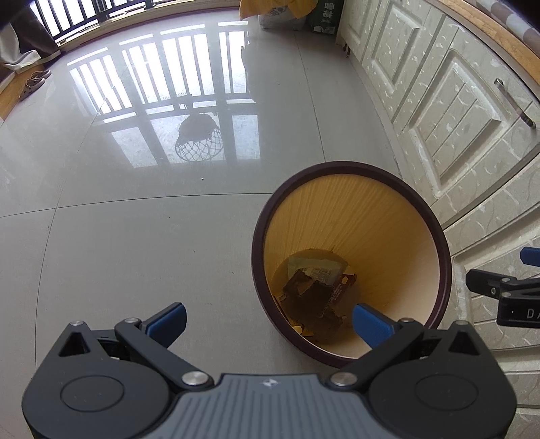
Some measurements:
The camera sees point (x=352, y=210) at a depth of 385 millimeters.
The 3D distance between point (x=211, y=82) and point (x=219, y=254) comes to 650 millimeters.
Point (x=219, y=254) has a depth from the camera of 530 millimeters.
